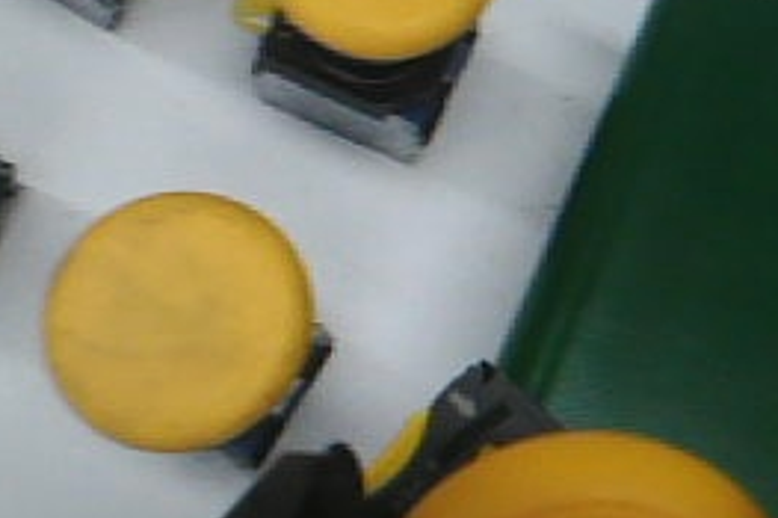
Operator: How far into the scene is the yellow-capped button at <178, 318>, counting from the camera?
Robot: 0.211 meters
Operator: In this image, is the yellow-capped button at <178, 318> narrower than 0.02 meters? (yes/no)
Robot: No
